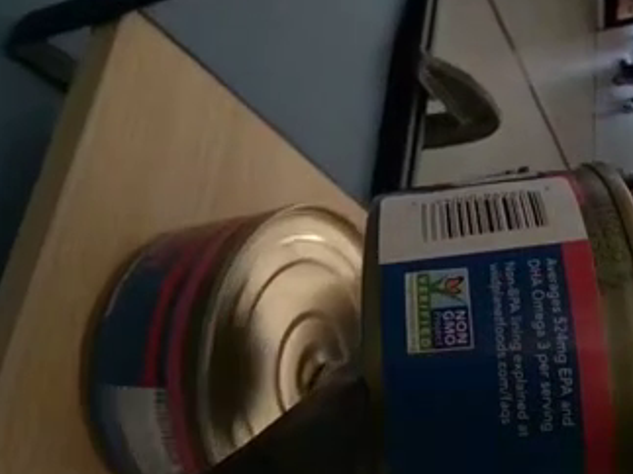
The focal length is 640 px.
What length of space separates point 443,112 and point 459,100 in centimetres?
1.3

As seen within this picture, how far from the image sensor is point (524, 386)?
0.283ft

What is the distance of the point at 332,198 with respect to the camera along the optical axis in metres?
0.262

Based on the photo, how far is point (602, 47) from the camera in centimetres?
463.8

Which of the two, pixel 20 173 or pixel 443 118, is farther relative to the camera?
pixel 443 118

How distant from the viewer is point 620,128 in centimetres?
430.2

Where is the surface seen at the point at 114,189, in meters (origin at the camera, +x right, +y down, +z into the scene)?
(-0.051, -0.012, 0.180)

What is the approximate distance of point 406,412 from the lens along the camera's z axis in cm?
9.1

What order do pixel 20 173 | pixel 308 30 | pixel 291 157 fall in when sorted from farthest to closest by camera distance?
pixel 308 30 → pixel 291 157 → pixel 20 173

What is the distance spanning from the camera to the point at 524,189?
0.104 meters

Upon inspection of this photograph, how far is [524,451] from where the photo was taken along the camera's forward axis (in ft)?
0.280

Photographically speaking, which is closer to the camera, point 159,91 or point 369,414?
point 369,414

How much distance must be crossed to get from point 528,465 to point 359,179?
0.289 m

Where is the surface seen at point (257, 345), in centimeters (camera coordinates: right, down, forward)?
(-1.3, 2.5, 15.2)

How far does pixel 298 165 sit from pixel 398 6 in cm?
22.2

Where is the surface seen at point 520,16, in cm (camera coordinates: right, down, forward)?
(110.2, -119.5, 336.6)

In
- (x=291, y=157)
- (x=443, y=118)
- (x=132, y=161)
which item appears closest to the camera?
(x=132, y=161)

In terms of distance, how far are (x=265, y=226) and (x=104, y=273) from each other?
4.6 cm

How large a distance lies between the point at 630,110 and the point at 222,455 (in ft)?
15.890

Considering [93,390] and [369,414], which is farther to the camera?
[93,390]

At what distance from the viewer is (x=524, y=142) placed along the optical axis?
3542mm

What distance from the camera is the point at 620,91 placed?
14.494ft

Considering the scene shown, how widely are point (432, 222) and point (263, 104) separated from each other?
0.212m
